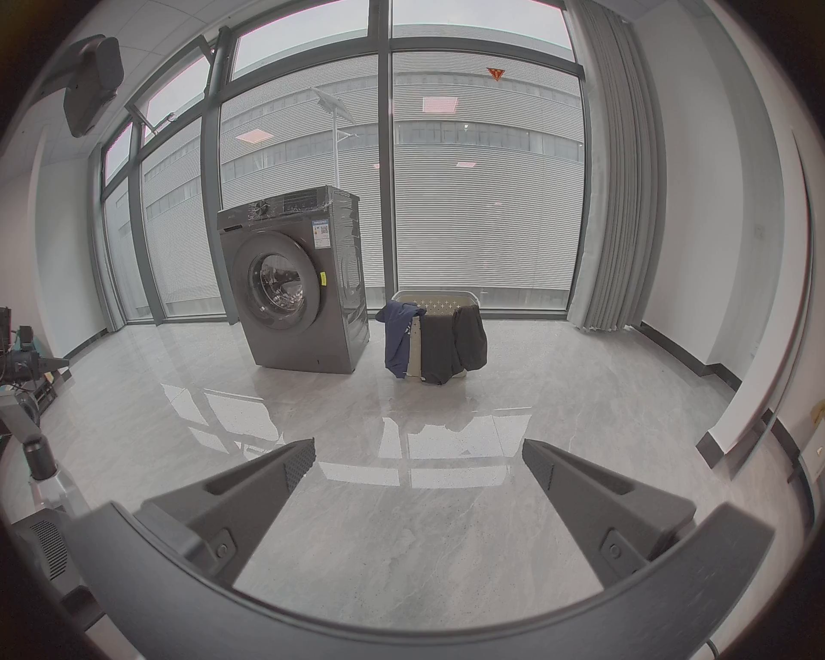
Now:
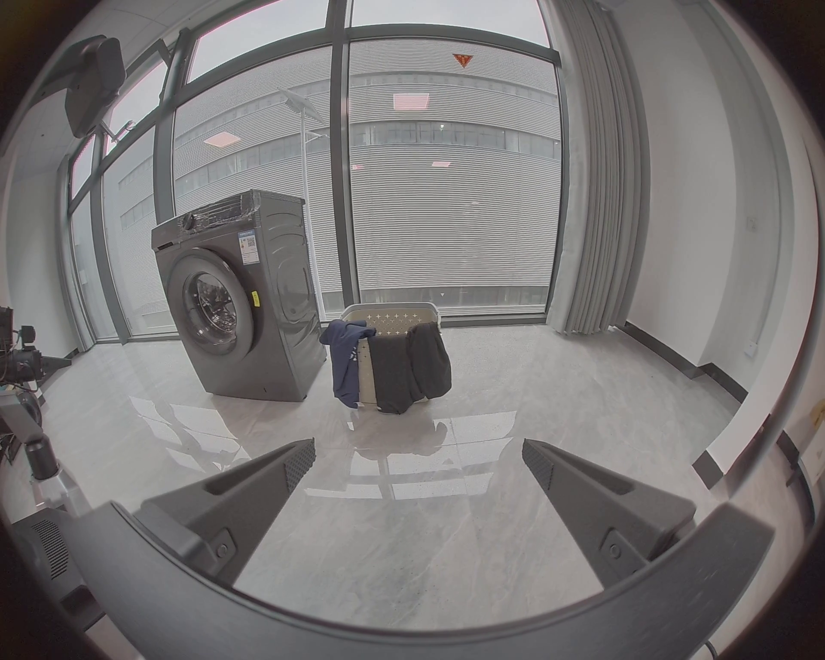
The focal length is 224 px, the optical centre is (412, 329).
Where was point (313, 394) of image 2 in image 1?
[361, 368]
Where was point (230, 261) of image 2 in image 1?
[302, 244]
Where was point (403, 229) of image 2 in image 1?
[440, 228]
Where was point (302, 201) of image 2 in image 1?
[354, 197]
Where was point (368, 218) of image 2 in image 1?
[408, 216]
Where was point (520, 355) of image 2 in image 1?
[543, 345]
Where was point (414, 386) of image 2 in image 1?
[456, 359]
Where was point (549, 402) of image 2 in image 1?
[569, 383]
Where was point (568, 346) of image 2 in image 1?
[587, 340]
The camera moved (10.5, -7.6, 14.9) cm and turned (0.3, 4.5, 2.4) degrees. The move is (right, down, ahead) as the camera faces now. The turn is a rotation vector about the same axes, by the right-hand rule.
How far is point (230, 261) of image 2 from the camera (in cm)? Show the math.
In image 1: (302, 244)
Lens distortion: too large to triangulate
Estimated depth ≈ 60.8 cm
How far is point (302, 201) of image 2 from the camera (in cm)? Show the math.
In image 1: (354, 197)
Lens distortion: too large to triangulate
Estimated depth ≈ 87.3 cm
